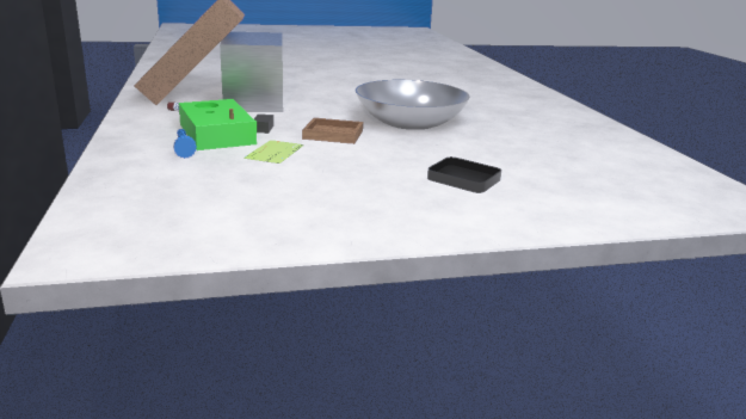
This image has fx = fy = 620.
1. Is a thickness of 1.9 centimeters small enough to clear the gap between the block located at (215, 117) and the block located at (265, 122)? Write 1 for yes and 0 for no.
0
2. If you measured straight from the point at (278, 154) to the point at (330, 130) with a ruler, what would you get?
Roughly 12.4 centimeters
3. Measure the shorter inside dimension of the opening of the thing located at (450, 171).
Roughly 6.6 centimeters
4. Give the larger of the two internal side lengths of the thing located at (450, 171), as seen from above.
Roughly 7.7 centimeters
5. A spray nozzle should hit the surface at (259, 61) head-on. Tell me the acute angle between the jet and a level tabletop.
Roughly 0 degrees
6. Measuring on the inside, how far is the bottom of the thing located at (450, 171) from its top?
Roughly 1.2 centimeters
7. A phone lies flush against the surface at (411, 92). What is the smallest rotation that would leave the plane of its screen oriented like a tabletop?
Roughly 54 degrees
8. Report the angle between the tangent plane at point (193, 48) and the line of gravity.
Roughly 0 degrees
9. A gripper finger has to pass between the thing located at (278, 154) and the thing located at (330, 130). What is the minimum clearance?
Roughly 2.3 centimeters
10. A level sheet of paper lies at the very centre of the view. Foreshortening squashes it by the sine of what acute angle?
Roughly 24 degrees
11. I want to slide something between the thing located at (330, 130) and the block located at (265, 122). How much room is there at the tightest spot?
Roughly 5.6 centimeters
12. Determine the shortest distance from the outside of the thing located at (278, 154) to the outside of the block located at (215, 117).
Roughly 0.9 centimeters
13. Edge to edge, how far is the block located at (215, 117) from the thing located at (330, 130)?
Roughly 7.0 centimeters
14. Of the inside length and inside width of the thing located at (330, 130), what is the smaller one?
Roughly 5.8 centimeters
